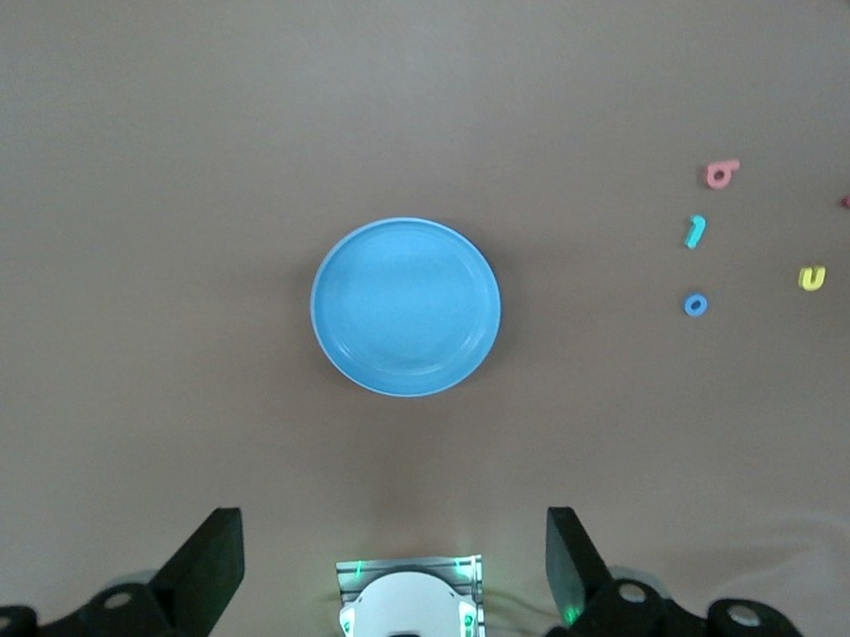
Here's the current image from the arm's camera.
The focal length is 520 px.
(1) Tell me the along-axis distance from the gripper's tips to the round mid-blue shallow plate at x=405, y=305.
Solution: 40.0 cm ahead.
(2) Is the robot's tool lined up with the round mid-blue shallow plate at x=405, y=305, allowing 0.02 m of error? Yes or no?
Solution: no
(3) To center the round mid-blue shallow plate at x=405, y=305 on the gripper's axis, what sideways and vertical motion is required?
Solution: It's 1.6 cm to the left and 4.7 cm up.
